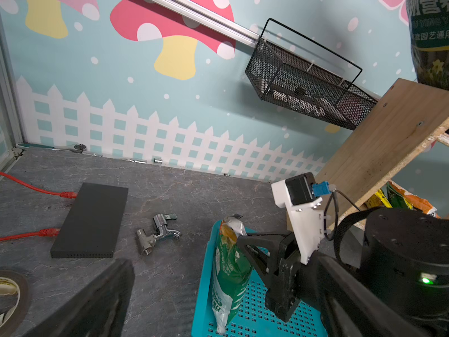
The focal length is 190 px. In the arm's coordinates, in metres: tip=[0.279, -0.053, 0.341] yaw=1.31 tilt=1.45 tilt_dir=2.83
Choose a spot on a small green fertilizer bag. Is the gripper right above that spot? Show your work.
Small green fertilizer bag: at (228, 274)
Where the gripper would land: below the picture
Gap right in the picture: about 0.080 m
Gap up in the picture: about 0.098 m
Picture right, in the arm's axes = (cos(yaw), sin(yaw)) = (cos(1.31), sin(1.31)) = (0.258, 0.966)
Picture up, in the arm's axes = (-sin(yaw), cos(yaw)) = (-0.966, 0.258)
Move = gap right * picture right + gap up * picture up = 0.080 * (0.258, 0.966) + 0.098 * (-0.966, 0.258) = (-0.074, 0.103) m
New position = tip + move = (0.279, -0.053) + (-0.074, 0.103) = (0.205, 0.050) m
Distance to move = sqrt((-0.074)^2 + 0.103^2) = 0.127 m
Lined up (within 0.02 m)? 0.127 >= 0.02, so no
